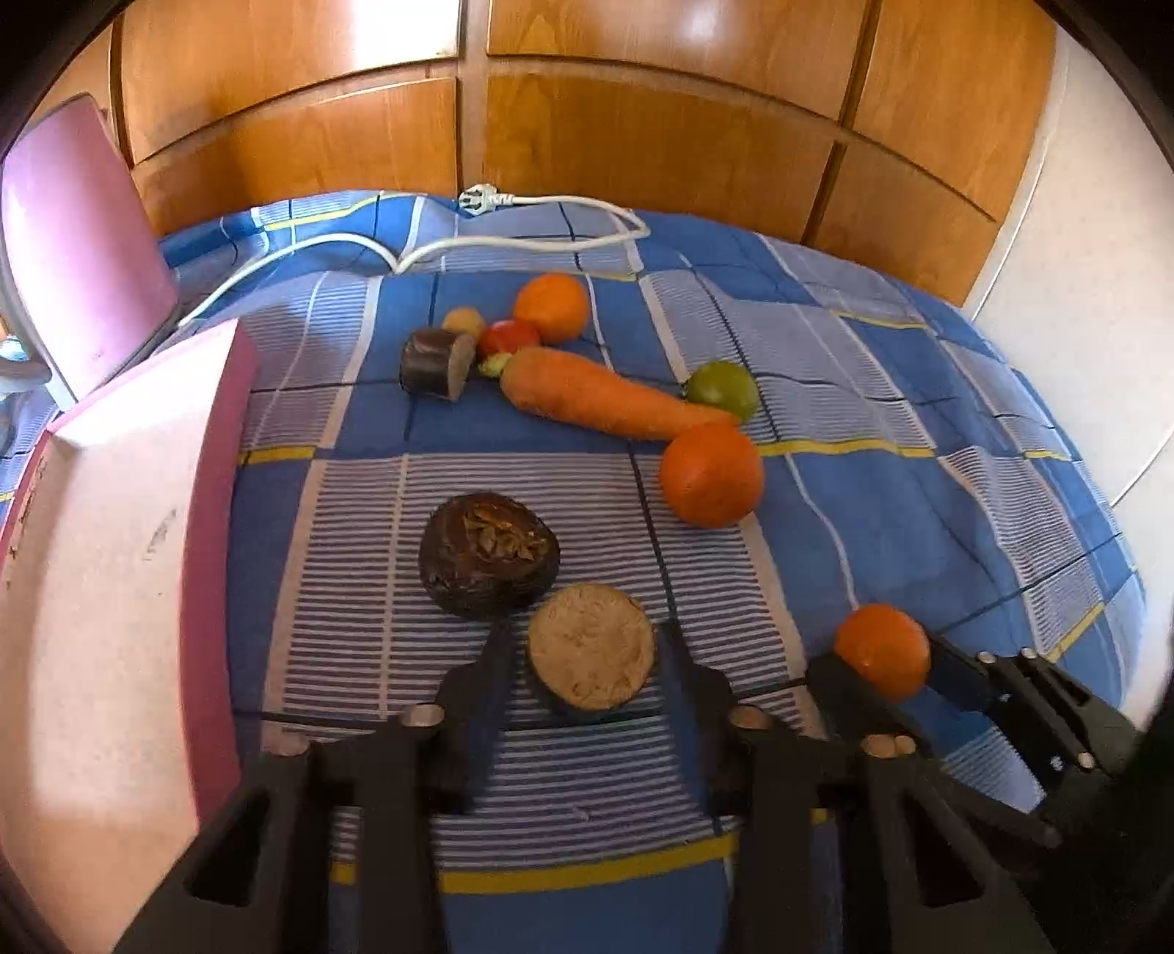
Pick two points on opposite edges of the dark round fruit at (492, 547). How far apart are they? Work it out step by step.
True size ≈ 4.1 cm
Edge pixels: (437, 603), (530, 511)
Size in the image = √((530 − 437)² + (603 − 511)²) = 131 px
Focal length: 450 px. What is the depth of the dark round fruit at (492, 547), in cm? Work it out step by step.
Depth = focal length × true size ÷ size in the image = 450 × 4.1 ÷ 131 = 14.1 cm
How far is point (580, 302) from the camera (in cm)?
21.7
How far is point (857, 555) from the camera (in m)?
0.168
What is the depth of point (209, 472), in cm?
12.6
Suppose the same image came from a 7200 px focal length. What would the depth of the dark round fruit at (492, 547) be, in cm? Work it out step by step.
Depth = focal length × true size ÷ size in the image = 7200 × 4.1 ÷ 131 = 225.3 cm
